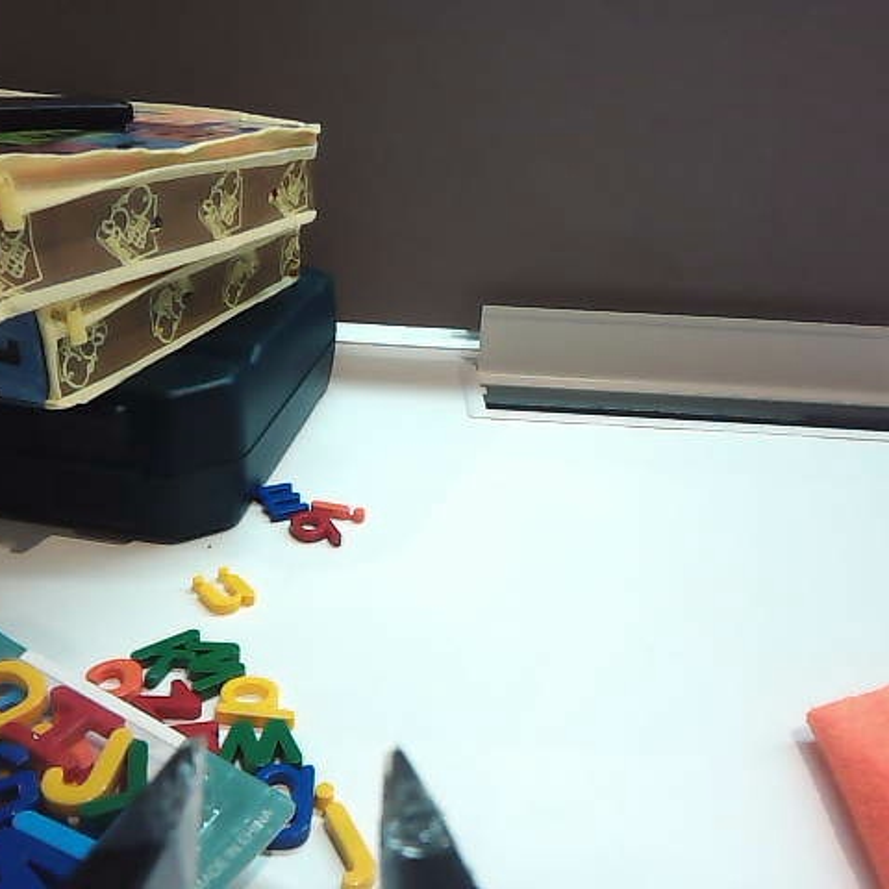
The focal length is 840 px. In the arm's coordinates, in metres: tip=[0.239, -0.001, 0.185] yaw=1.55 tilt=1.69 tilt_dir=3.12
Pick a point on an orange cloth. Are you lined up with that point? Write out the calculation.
Orange cloth: pixel (882, 739)
Going straight down, the gripper lands: below the picture
Error right in the picture ≈ 0.197 m
Error up in the picture ≈ 0.176 m
Picture right, in the arm's axes = (cos(yaw), sin(yaw)) = (cos(1.55), sin(1.55)) = (0.021, 1.000)
Picture up, in the arm's axes = (-sin(yaw), cos(yaw)) = (-1.000, 0.021)
Move = error right · picture right + error up · picture up = 0.197 · (0.021, 1.000) + 0.176 · (-1.000, 0.021) = (-0.172, 0.201) m
Goal = tip + move = (0.239, -0.001) + (-0.172, 0.201) = (0.067, 0.200) m
Distance to move = √((-0.172)² + 0.201²) = 0.265 m
Lined up (within 0.02 m)? 0.265 ≥ 0.02, so no
